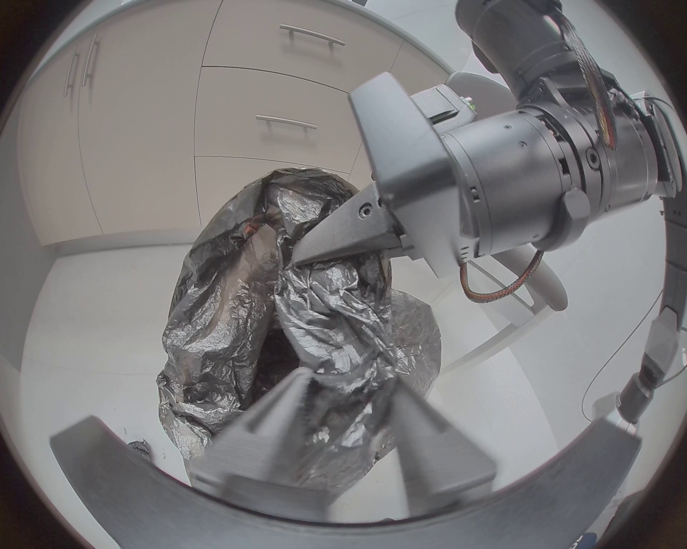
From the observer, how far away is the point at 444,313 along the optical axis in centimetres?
74.1

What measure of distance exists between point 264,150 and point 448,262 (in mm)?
523

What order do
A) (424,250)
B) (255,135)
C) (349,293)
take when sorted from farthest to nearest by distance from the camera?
(255,135), (349,293), (424,250)

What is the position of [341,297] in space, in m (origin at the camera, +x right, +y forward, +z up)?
(-0.001, 0.091, -0.012)

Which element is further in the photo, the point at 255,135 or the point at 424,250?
the point at 255,135

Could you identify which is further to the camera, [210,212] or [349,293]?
[210,212]

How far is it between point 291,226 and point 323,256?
1.20 inches

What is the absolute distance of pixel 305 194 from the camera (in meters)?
0.106

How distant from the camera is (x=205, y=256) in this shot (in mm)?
131

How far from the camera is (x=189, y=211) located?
0.429 meters

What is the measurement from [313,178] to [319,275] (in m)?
0.058

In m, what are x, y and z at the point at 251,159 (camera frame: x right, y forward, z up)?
(-0.243, 0.409, 0.302)

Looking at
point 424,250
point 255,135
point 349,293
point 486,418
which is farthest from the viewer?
point 486,418

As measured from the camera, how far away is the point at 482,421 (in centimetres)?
43.3

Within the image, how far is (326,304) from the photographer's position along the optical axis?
0.091 m

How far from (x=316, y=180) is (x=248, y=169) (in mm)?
462

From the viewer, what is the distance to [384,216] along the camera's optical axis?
6.8cm

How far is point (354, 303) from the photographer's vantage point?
90 millimetres

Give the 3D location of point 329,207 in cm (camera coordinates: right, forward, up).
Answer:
(-0.9, 10.9, 4.0)

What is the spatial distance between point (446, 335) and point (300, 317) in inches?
29.39

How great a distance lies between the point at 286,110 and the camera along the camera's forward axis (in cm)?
34.6

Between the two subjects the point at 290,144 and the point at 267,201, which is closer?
the point at 267,201

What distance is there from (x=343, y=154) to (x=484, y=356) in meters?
0.624
